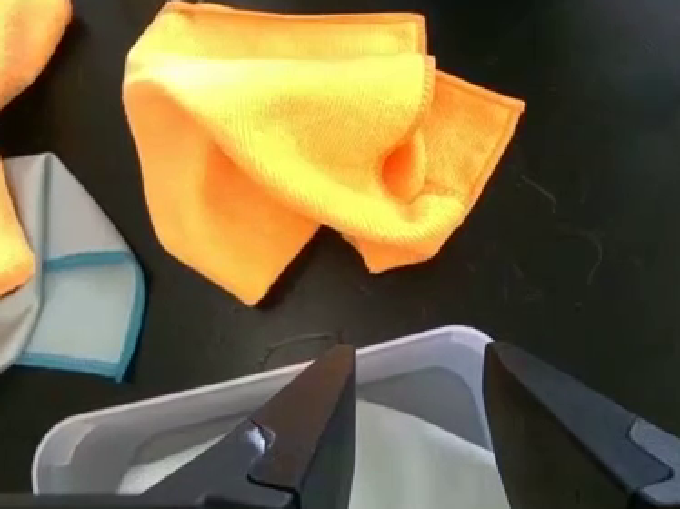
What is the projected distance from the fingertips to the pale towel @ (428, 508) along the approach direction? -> 4in
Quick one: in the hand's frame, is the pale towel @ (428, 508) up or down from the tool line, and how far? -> down: 4in
